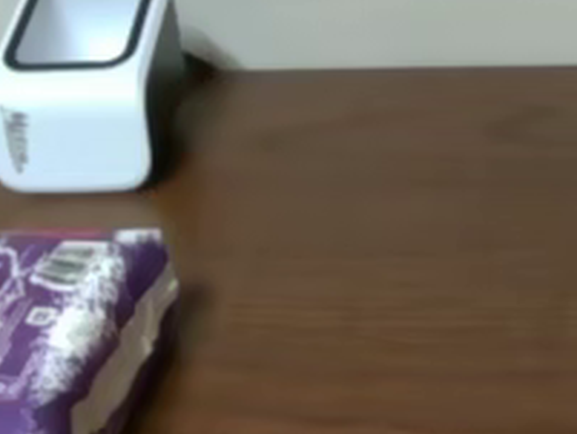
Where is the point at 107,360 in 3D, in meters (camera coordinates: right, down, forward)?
(-0.059, 0.048, 0.322)

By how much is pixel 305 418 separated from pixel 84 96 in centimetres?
22.1

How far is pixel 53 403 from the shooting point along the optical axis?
292 mm

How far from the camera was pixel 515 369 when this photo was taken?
14.01 inches

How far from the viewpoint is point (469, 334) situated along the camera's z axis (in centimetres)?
37.6

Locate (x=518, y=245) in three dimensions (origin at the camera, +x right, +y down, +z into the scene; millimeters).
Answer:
(108, 13, 426)

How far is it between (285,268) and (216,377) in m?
0.076

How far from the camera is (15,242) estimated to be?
365mm

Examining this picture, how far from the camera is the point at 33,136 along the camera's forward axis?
50.2 cm

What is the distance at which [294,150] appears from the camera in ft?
1.742

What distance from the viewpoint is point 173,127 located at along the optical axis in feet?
1.863

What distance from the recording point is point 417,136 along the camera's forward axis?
0.528 meters

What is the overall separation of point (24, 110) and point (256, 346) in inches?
7.61

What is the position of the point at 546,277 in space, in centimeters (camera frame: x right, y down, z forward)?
(11.5, 2.7, 40.2)

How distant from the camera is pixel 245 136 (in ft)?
1.810
